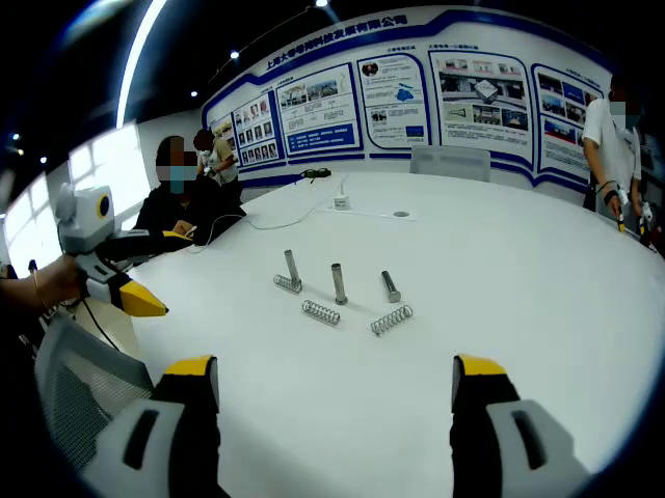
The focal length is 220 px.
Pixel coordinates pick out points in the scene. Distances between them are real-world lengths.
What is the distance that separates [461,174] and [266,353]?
3.555 ft

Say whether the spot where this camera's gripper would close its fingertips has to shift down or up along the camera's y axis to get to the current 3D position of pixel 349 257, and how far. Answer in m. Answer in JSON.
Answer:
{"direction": "up", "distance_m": 0.060}

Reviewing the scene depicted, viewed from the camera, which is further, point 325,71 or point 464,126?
point 325,71

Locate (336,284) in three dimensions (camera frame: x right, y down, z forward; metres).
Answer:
(0.000, 0.035, 0.271)

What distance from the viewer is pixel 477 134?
4.794ft

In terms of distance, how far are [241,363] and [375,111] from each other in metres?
2.387

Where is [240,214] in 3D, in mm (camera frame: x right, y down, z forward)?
(-336, -149, 707)

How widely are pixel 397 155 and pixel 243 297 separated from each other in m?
2.199

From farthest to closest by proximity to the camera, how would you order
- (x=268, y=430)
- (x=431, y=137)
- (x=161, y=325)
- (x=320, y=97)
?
(x=320, y=97) > (x=431, y=137) > (x=161, y=325) > (x=268, y=430)

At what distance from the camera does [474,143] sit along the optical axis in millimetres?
1528

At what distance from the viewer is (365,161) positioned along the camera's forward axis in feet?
7.483

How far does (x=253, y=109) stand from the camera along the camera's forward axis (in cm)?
263.3

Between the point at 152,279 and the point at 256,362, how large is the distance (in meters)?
0.442

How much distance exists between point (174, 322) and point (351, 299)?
0.295 metres

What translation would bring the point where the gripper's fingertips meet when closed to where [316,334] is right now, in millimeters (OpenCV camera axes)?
(-27, 30, 120)

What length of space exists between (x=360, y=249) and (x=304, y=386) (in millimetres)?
270

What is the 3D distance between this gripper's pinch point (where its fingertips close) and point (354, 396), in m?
0.082

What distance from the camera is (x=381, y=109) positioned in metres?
1.830

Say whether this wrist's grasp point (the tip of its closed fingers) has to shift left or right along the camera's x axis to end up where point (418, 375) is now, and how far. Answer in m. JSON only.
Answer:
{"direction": "right", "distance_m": 0.075}

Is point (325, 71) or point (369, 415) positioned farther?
point (325, 71)

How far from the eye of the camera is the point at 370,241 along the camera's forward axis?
426mm

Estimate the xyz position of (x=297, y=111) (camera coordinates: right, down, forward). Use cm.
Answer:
(-49.5, -186.4, 232.5)

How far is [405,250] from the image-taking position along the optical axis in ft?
1.242

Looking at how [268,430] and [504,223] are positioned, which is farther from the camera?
[504,223]

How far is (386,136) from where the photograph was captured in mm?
1982

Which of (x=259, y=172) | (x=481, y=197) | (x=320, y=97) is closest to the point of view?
(x=481, y=197)

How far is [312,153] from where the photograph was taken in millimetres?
2582
